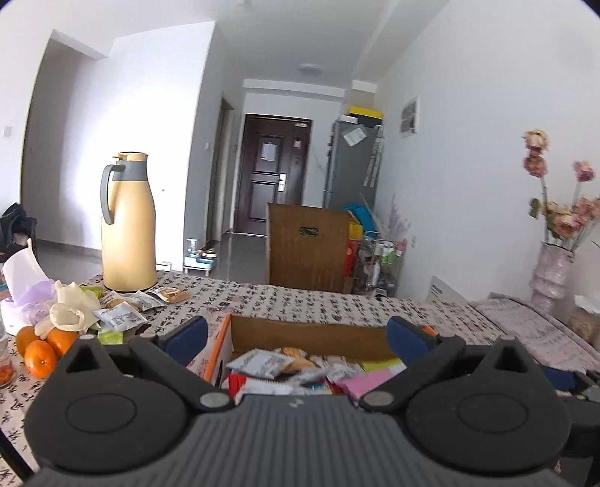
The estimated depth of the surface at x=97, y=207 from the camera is 2.6 m.
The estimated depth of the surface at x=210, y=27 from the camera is 2.2 m.
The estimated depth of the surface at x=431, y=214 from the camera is 1.7 m.
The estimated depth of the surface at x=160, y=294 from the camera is 0.6 m.
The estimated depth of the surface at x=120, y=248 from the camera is 0.5 m.
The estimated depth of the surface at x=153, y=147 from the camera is 2.4 m.
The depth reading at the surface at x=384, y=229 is 2.6 m.
